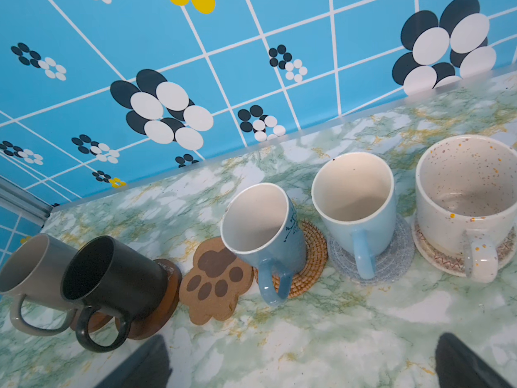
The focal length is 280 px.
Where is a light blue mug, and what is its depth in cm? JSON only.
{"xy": [252, 218], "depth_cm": 34.0}
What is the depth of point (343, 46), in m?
0.45
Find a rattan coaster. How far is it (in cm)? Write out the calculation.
Location: (310, 273)
Edges: (305, 292), (316, 227)
Size in the image = sqrt((316 - 305)^2 + (292 - 227)^2) = 66 px
Real size ≈ 8.2 cm
Depth = focal length * real size / size in the image = 280 * 8.2 / 66 = 34.8 cm
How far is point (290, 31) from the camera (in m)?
0.43
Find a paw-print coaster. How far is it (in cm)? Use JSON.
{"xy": [218, 278], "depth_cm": 39.8}
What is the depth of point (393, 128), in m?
0.45
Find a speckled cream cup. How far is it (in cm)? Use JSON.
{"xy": [471, 176], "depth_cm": 30.7}
